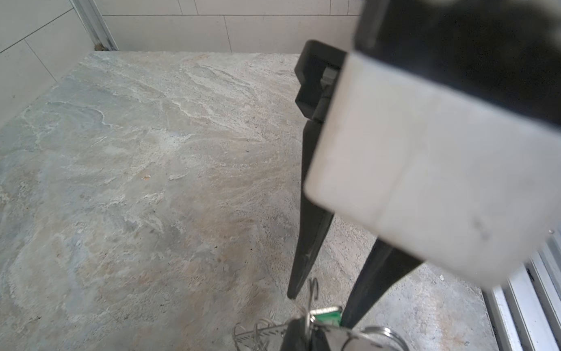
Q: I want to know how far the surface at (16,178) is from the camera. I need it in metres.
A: Roughly 0.418 meters.
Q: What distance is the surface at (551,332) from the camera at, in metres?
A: Roughly 0.227 meters.
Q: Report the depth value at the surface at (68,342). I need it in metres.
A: Roughly 0.269 meters.
